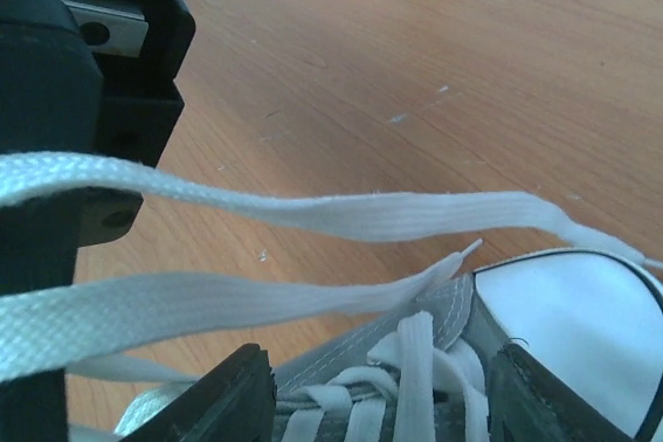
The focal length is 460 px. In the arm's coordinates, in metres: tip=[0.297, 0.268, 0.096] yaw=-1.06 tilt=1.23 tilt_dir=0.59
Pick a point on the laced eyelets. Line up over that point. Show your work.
Laced eyelets: at (401, 420)
Where the gripper would land: (406, 424)
Offset right in the picture ≈ -0.002 m
Offset up in the picture ≈ 0.001 m
Picture right, in the arm's axes = (cos(yaw), sin(yaw)) = (cos(-1.06), sin(-1.06)) = (0.489, -0.872)
Picture up, in the arm's axes = (-sin(yaw), cos(yaw)) = (0.872, 0.489)
Move = offset right × picture right + offset up × picture up = -0.002 × (0.489, -0.872) + 0.001 × (0.872, 0.489) = (0.000, 0.002) m
Goal = tip + move = (0.297, 0.268) + (0.000, 0.002) = (0.297, 0.270) m
Length of the move = √(0.000² + 0.002²) = 0.002 m
Lined up before moving (within 0.02 m)? 0.002 < 0.02, so yes
